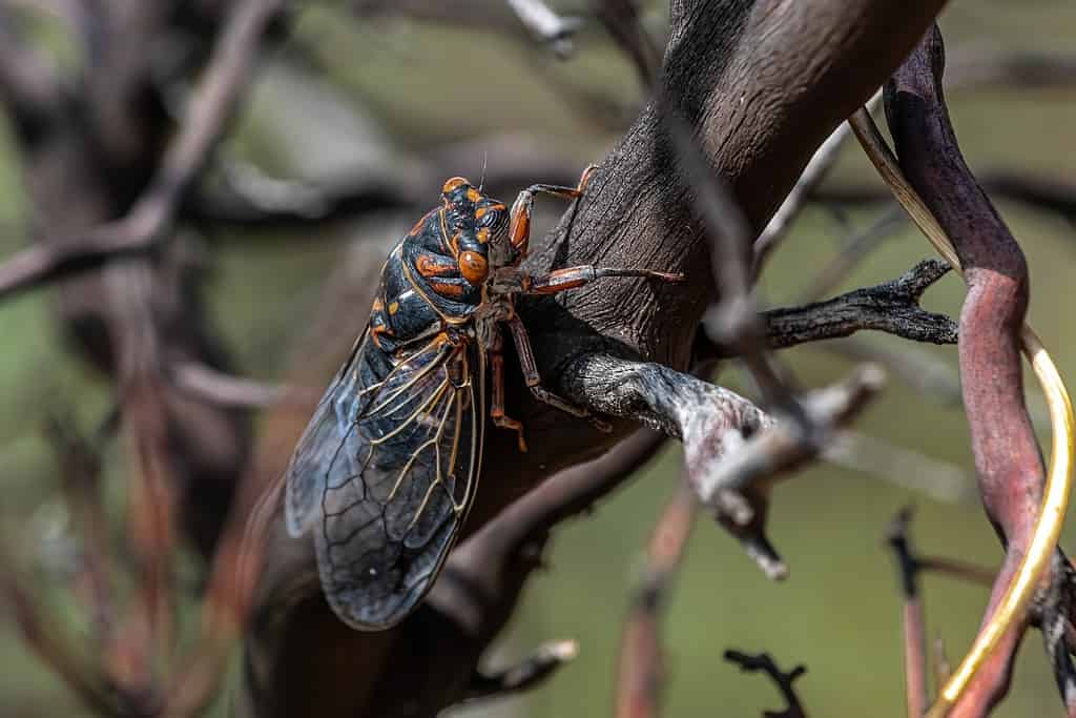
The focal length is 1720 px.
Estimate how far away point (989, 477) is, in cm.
10.2
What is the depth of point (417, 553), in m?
0.134
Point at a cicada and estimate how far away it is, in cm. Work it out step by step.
Pixel: (420, 403)
Edge pixels: (333, 610), (531, 186)
Apparent span = √((531 − 333)² + (610 − 186)²) = 468 px
Physical span ≈ 3.8 cm
Distance from the camera = focal length × physical span / apparent span = 1720 × 3.8 / 468 = 14.0 cm
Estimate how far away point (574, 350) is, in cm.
12.0
